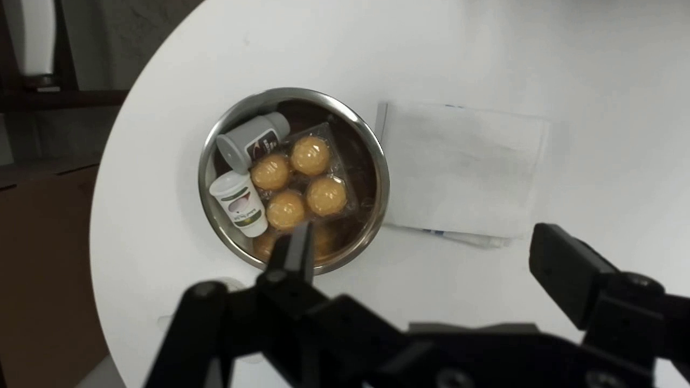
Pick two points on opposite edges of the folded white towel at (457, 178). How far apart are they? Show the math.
True size ~ 14.9 cm
Opposite edges: (450, 237), (467, 108)
Apparent size = sqrt((467 - 450)**2 + (237 - 108)**2) = 130 px
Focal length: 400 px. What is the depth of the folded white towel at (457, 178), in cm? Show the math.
Depth = focal length * true size / apparent size = 400 * 14.9 / 130 = 45.8 cm
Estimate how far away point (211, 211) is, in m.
0.430
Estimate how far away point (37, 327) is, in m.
0.966
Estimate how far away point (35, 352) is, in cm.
95.9
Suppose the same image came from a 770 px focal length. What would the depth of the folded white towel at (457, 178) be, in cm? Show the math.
Depth = focal length * true size / apparent size = 770 * 14.9 / 130 = 88.3 cm
